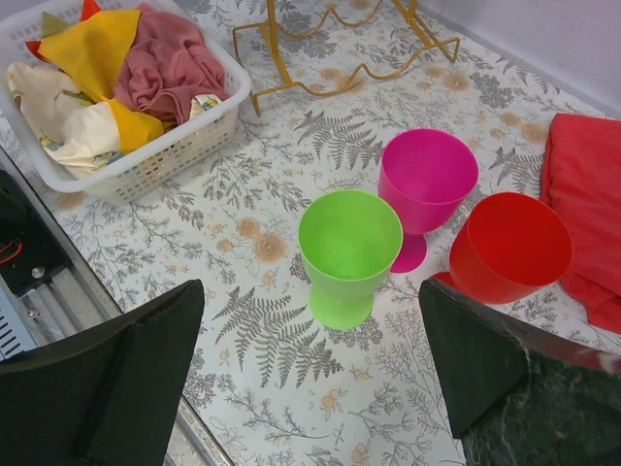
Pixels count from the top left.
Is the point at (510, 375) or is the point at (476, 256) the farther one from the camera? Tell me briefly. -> My answer is the point at (476, 256).
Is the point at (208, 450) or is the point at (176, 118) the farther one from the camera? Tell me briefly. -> My answer is the point at (176, 118).
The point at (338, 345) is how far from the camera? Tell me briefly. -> 42.6cm.
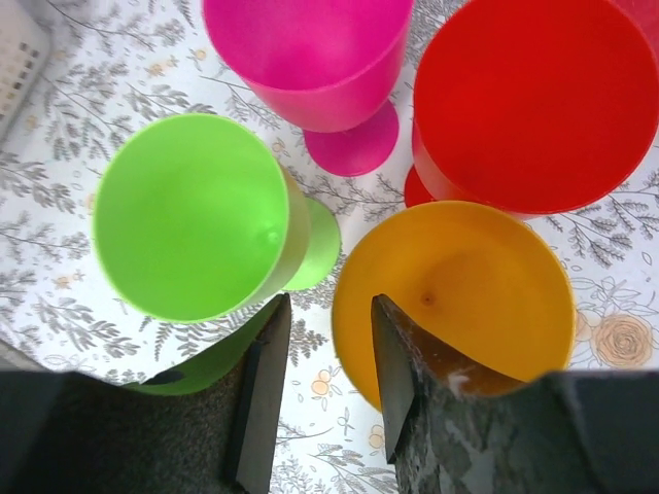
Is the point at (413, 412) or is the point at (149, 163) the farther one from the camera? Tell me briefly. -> My answer is the point at (149, 163).
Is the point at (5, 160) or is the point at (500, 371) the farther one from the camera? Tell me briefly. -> My answer is the point at (5, 160).
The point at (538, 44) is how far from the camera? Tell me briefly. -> 16.2cm.
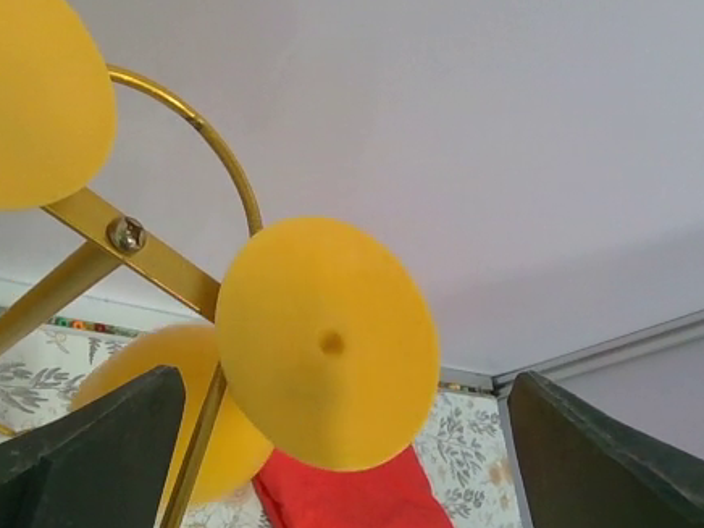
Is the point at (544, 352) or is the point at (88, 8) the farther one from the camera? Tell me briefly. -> My answer is the point at (544, 352).
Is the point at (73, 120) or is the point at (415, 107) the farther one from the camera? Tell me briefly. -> My answer is the point at (415, 107).
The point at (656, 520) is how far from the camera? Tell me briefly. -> 7.6cm.
